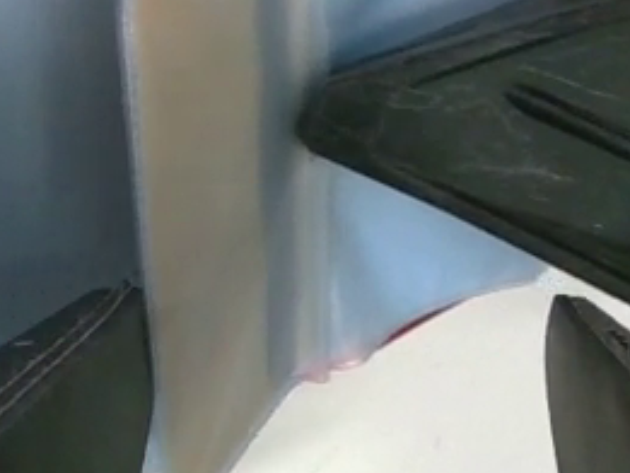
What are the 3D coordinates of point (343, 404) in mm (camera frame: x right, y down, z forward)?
(7, 37, 235)

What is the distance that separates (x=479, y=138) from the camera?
0.177 m

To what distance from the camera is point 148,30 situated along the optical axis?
0.476 ft

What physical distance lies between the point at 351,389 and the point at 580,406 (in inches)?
4.72

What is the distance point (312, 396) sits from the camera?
0.227 m

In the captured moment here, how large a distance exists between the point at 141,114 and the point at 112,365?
38mm

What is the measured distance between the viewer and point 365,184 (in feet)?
0.664

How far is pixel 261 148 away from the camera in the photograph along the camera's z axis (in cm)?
17.8

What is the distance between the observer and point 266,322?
196mm

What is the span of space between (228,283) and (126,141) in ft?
0.098

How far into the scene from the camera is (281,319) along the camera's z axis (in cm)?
19.9

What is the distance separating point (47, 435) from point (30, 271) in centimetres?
6.2

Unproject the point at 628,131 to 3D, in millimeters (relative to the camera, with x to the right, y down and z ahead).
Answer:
(53, -18, 173)

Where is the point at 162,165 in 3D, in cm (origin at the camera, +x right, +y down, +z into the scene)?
(-2.2, -1.0, 15.5)

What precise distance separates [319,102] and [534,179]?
3.9 cm

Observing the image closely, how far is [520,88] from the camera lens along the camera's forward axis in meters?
0.174

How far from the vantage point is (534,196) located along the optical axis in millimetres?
179
